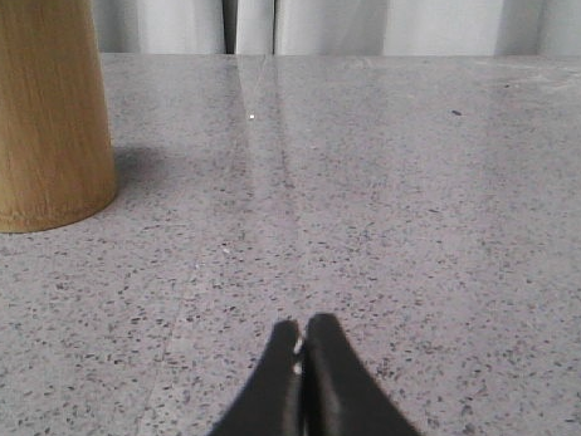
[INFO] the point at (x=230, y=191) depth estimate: 14.3 in
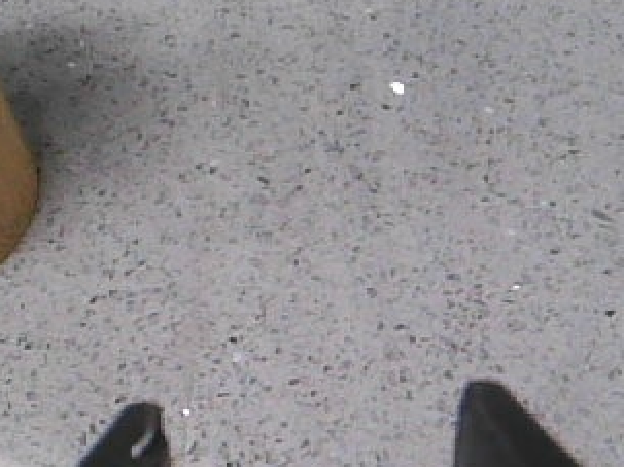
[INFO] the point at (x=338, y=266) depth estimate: 12.0 in
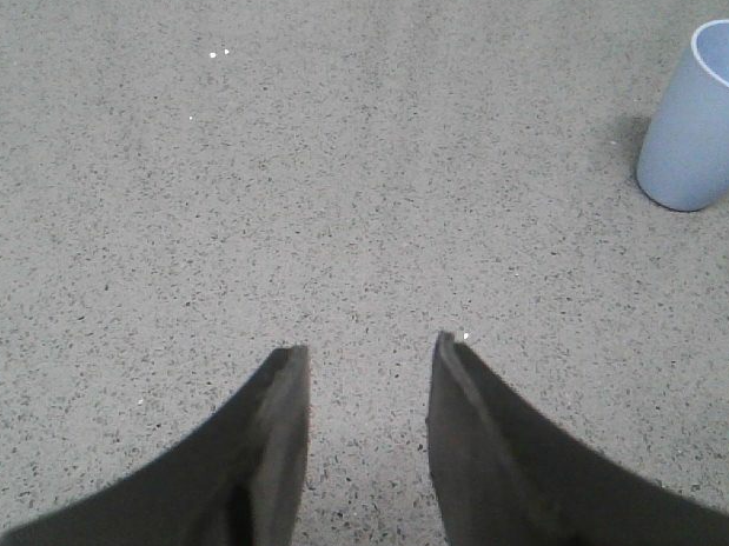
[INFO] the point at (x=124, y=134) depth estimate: 16.1 in
